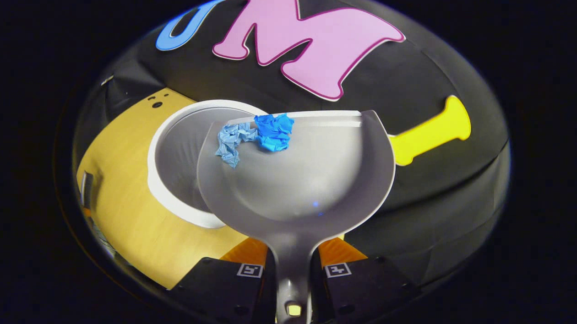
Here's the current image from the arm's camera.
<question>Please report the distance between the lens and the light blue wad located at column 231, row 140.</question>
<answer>15.7 cm.</answer>
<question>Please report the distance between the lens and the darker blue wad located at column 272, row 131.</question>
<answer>15.5 cm.</answer>
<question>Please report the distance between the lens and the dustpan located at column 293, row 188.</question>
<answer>14.6 cm.</answer>
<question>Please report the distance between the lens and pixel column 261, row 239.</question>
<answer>9.9 cm.</answer>
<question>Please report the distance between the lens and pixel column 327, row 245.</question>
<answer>9.1 cm.</answer>
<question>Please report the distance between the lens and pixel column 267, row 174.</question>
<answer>15.4 cm.</answer>
